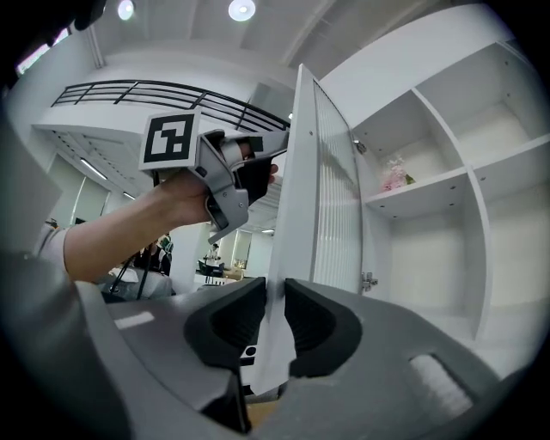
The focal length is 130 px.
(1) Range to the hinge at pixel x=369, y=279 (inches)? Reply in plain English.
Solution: The distance from the camera to the hinge at pixel x=369, y=279 is 10.1 inches.
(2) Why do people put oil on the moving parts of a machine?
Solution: Oil reduces friction, so the parts move smoothly and wear out more slowly.
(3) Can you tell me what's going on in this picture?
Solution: A wide-angle view from a gripper shows a white cabinet with its door open, while a person's arm reaches in from the left with another gripper-like device bearing a black-and-white marker.
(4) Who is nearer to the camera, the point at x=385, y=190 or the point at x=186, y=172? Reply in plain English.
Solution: Between the point at x=385, y=190 and the point at x=186, y=172, the lens is nearest to the point at x=186, y=172.
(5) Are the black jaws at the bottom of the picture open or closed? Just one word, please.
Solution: Closed
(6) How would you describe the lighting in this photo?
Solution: Bright indoor light, with dark corners
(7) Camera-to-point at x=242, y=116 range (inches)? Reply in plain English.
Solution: The photo places the point at x=242, y=116 at a depth of 70.5 inches.
